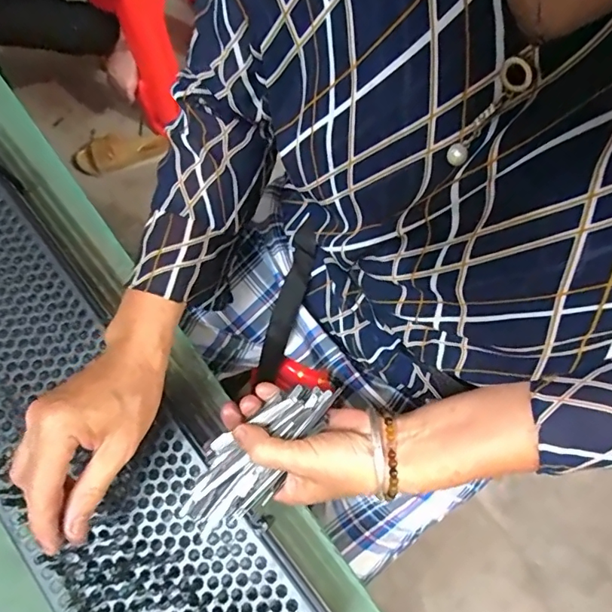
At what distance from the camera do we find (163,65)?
1.145 meters

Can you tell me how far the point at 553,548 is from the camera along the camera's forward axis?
96.4cm

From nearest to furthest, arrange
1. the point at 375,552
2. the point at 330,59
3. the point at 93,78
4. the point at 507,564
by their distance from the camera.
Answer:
the point at 330,59 < the point at 375,552 < the point at 507,564 < the point at 93,78

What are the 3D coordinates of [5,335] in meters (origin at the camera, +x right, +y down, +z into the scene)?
(-0.256, 0.025, 0.406)

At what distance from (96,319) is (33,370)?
0.065 m

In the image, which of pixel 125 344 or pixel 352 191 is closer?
pixel 352 191

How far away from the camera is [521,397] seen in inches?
12.83

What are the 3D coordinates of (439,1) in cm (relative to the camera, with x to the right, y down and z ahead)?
(5.7, -12.9, 20.2)

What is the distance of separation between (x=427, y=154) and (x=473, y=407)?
0.597ft

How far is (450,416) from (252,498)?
151 mm

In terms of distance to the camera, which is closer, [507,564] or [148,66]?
[507,564]

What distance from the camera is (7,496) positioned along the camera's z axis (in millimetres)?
353

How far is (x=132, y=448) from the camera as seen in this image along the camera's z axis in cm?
31.8

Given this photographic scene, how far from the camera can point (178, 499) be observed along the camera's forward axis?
36.2cm

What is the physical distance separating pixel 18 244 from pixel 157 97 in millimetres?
947

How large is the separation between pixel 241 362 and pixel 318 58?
36.2cm

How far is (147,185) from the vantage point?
1.288 meters

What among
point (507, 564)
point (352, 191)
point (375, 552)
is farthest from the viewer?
point (507, 564)

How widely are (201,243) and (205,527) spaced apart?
8.28 inches

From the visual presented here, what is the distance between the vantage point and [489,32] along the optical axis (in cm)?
19.7

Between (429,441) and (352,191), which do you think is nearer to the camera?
(352,191)

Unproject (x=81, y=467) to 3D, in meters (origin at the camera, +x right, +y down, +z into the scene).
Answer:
(-0.148, 0.107, 0.314)

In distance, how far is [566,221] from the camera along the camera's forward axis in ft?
0.691
